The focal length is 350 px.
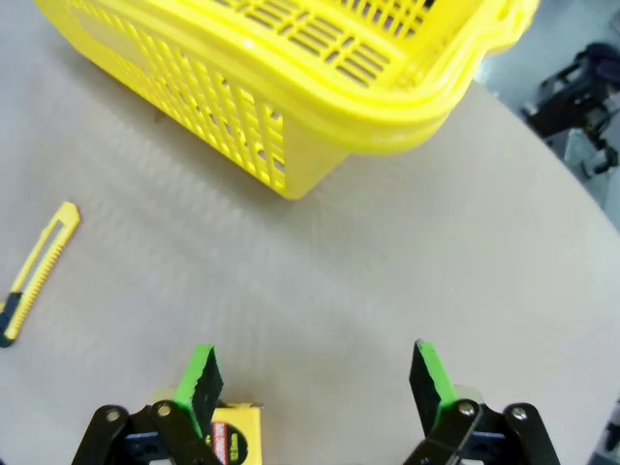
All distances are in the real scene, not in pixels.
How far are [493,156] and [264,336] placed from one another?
26.6cm

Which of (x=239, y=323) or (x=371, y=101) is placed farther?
(x=239, y=323)

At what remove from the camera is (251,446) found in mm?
210

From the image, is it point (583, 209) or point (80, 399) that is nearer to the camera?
point (80, 399)

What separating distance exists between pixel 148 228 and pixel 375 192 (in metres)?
0.180

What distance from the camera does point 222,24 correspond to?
74mm

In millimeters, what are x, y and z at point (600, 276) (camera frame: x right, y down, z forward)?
(333, 42, 303)

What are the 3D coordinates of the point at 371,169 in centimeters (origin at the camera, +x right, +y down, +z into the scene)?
(5.0, -5.8, 28.0)

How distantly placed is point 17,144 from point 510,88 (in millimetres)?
1953

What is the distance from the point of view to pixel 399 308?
0.860 ft

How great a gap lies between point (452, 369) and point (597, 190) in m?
1.167

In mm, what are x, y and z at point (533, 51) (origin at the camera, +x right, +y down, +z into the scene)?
(1369, -1156, 1619)

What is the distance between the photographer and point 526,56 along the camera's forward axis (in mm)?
1593

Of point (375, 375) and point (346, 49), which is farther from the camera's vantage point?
point (346, 49)

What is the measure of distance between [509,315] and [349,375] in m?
0.156

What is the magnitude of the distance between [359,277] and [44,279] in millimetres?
256

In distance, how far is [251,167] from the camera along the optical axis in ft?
0.787

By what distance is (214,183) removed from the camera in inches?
10.24

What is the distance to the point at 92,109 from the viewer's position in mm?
257

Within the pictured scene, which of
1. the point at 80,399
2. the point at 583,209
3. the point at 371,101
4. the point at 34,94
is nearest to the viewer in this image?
the point at 371,101

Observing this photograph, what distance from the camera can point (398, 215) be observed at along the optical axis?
0.905ft

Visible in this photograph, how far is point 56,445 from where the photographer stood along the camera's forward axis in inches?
7.86

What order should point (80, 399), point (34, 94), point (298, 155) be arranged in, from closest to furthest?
point (298, 155)
point (80, 399)
point (34, 94)
